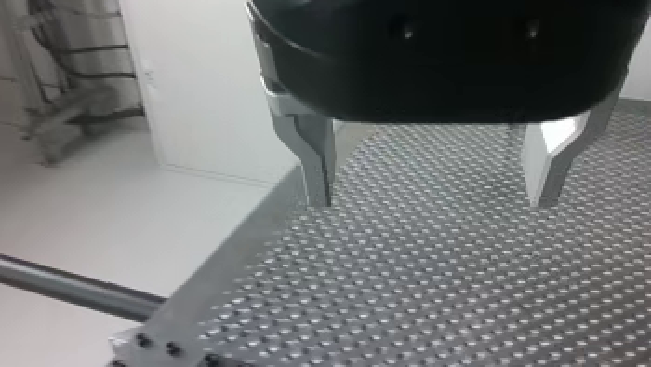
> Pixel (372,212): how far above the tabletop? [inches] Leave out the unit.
0
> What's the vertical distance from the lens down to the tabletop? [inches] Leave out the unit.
15
